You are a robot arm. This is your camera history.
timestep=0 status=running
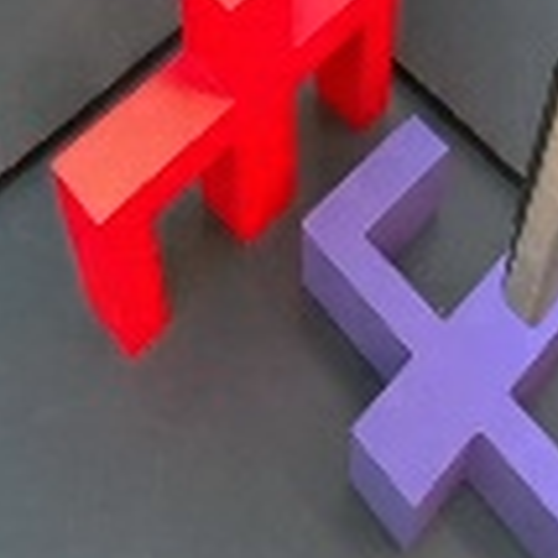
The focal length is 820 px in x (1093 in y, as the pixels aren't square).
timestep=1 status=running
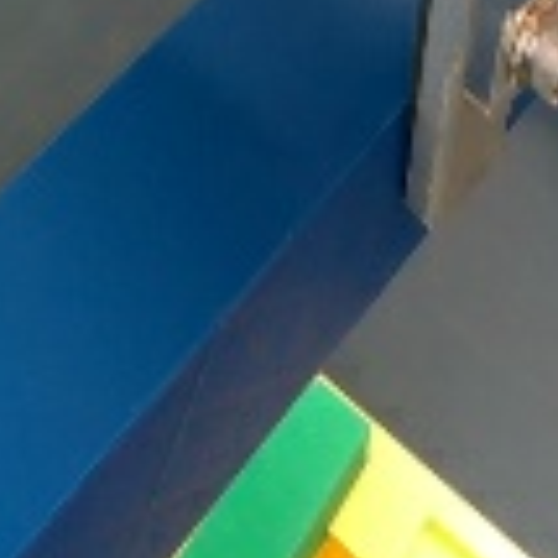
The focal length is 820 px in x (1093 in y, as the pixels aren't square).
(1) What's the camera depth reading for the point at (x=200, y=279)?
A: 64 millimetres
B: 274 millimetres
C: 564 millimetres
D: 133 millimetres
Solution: D
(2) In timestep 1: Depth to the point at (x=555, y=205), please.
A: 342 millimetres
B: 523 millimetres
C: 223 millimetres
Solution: B
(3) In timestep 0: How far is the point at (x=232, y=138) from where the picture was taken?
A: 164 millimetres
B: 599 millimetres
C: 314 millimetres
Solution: C
